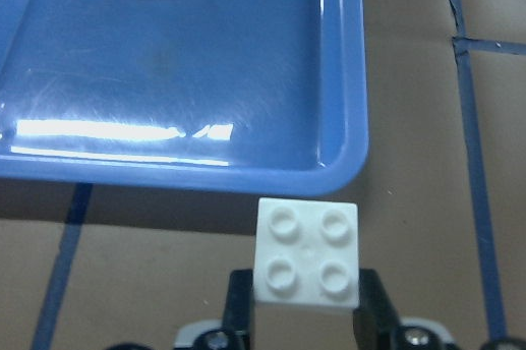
> More than 2 cm wide: is that true of the white block at x=305, y=267? Reply YES or NO.
YES
> Depth-wise, which is further back, the white block at x=305, y=267 or the blue tray at x=220, y=82? Answer in a sentence.
Of the white block at x=305, y=267 and the blue tray at x=220, y=82, the one with the larger depth is the blue tray.
